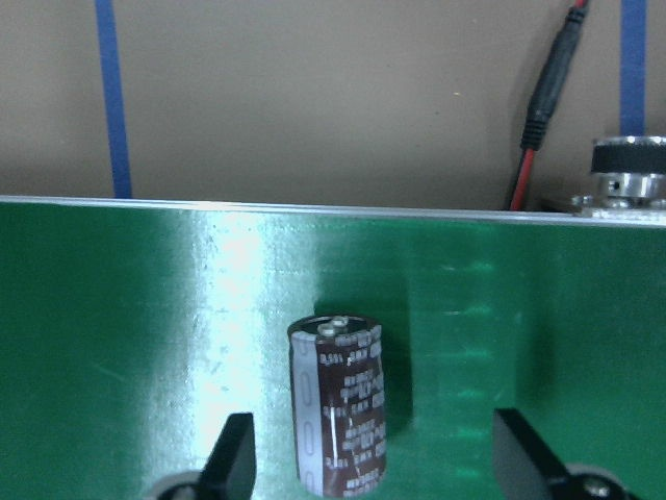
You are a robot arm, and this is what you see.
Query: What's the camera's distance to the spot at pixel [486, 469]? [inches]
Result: Approximately 4.3 in
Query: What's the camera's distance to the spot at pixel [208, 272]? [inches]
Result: Approximately 6.9 in
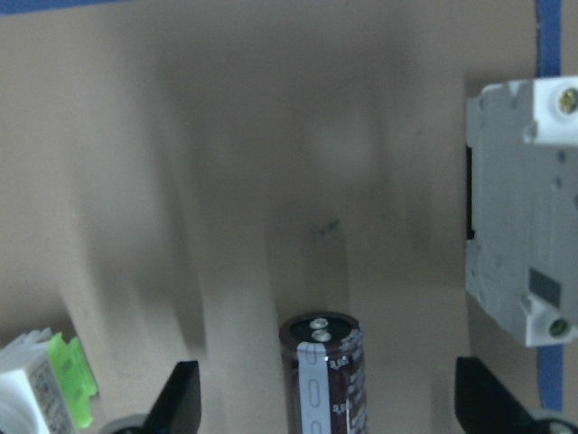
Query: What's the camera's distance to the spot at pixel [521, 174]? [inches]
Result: Approximately 4.6 in
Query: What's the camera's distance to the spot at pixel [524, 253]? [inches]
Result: Approximately 4.7 in
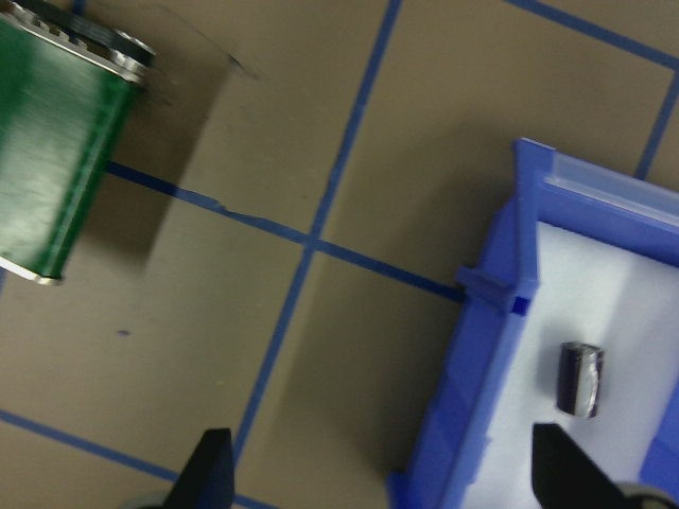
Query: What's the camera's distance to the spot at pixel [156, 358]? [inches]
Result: Approximately 16.7 in
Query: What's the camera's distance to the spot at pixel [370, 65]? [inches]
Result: Approximately 15.8 in
